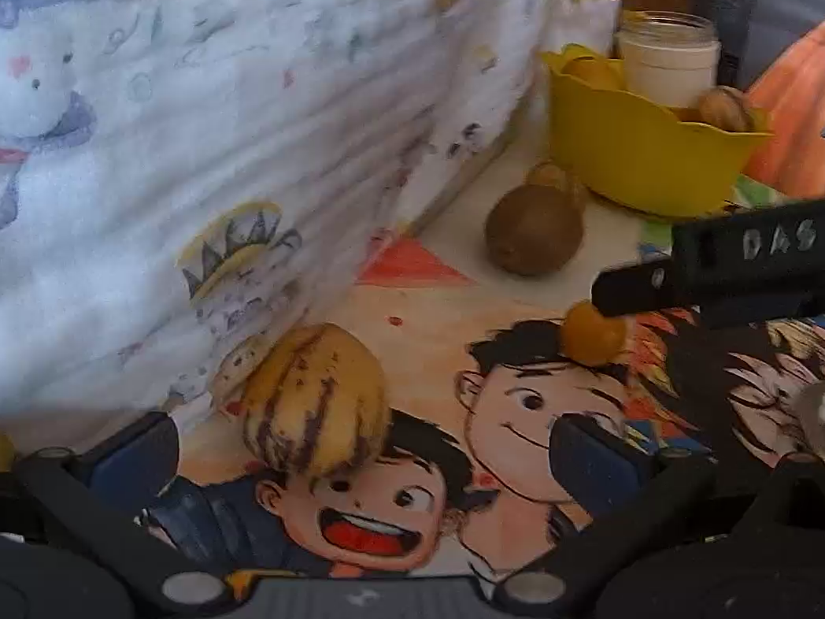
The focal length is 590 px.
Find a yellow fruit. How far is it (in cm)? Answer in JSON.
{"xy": [317, 410], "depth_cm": 17.2}
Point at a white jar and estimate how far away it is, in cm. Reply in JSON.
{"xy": [667, 51], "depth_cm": 36.5}
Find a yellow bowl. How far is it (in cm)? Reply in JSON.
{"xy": [636, 150], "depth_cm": 38.7}
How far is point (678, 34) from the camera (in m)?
0.367
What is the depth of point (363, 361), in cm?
18.6
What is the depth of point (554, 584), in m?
0.060
